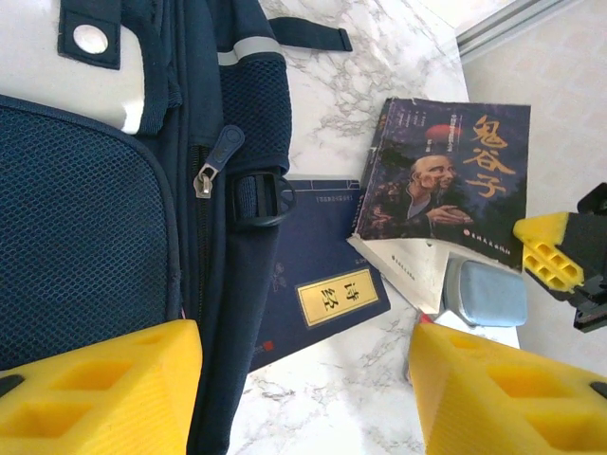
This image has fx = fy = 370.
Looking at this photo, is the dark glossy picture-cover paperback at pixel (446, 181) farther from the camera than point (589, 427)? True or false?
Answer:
true
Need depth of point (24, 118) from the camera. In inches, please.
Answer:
5.6
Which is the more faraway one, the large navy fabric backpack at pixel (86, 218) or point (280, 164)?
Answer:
point (280, 164)
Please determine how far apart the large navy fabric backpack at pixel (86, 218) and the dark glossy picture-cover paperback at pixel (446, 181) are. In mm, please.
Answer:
299
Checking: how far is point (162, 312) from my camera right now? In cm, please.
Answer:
16.2
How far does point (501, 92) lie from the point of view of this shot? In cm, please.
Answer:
64.6
